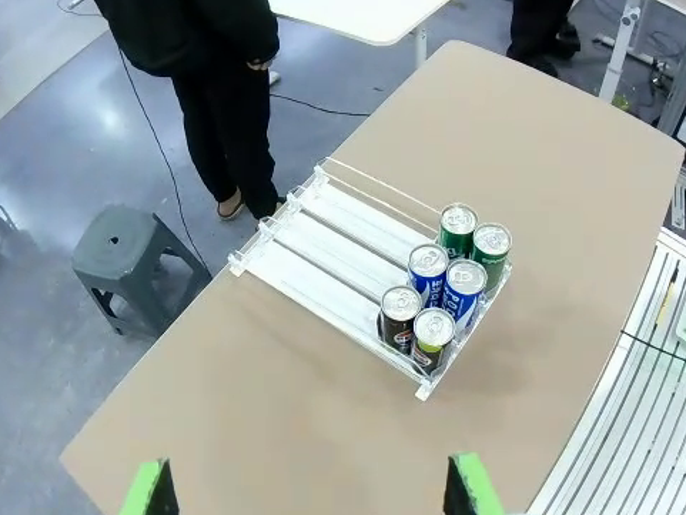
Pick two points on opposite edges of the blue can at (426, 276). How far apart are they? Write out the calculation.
True span ≈ 4.5 cm
Edges: (410, 276), (445, 276)
Span in pixels = 445 - 410 = 35 px
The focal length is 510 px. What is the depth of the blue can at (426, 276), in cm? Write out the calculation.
Distance = focal length · true span / span in pixels = 510 · 4.5 / 35 = 65.6 cm
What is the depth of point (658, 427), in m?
0.740
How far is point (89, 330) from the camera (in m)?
1.877
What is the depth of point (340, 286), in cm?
79.6
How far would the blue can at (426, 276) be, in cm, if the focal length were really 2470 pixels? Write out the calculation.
Distance = focal length · true span / span in pixels = 2470 · 4.5 / 35 = 317.6 cm
